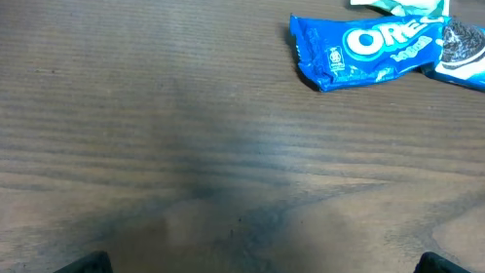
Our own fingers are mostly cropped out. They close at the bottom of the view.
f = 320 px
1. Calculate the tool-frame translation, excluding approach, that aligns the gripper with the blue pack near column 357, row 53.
Right: 0.067 m and up: 0.041 m.
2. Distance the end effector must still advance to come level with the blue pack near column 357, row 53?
0.155 m.
